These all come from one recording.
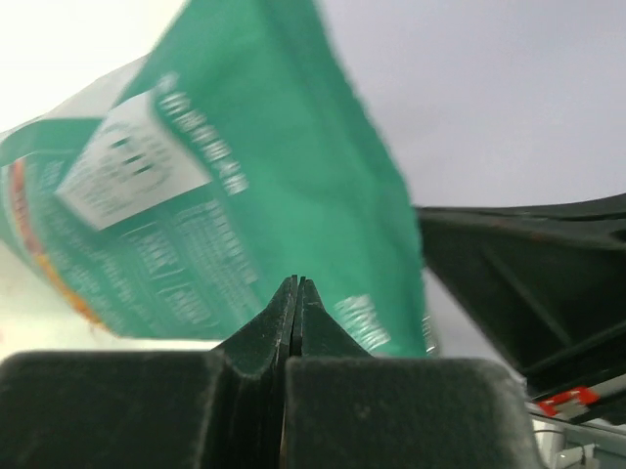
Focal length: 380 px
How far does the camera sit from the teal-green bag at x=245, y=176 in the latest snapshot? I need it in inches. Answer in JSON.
{"value_in": 7.0}
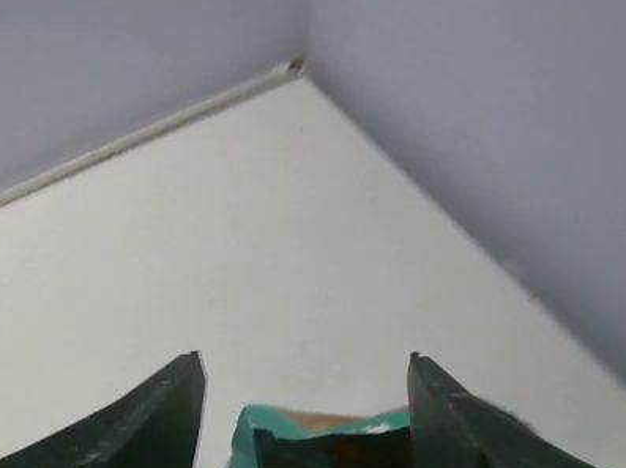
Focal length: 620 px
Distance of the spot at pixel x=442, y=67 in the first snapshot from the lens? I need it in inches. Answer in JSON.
{"value_in": 17.9}
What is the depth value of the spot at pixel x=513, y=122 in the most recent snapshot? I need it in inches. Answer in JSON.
{"value_in": 25.3}
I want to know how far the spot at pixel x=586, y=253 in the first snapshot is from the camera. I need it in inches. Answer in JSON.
{"value_in": 5.3}
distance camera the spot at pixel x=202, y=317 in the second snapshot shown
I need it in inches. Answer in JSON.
{"value_in": 23.7}
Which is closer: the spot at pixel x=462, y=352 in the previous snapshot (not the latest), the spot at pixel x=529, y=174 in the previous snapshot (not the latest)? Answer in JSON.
{"value": "spot at pixel x=529, y=174 in the previous snapshot (not the latest)"}
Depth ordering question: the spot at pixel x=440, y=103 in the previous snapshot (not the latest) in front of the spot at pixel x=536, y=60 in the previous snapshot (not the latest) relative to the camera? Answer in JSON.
{"value": false}
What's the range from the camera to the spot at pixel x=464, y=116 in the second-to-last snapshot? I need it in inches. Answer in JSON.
{"value_in": 18.5}
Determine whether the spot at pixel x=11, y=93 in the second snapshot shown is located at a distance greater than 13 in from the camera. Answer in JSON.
{"value": true}
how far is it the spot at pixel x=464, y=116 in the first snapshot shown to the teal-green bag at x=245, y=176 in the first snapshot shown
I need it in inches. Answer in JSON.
{"value_in": 15.1}
